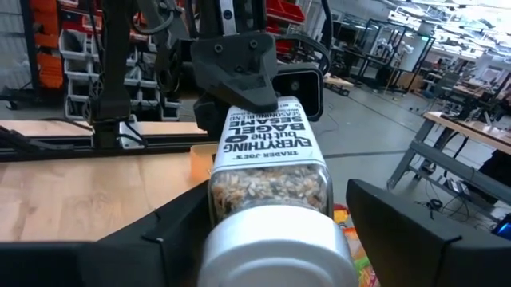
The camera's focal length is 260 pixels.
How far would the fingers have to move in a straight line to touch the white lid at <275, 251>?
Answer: Something like 4.6 centimeters.
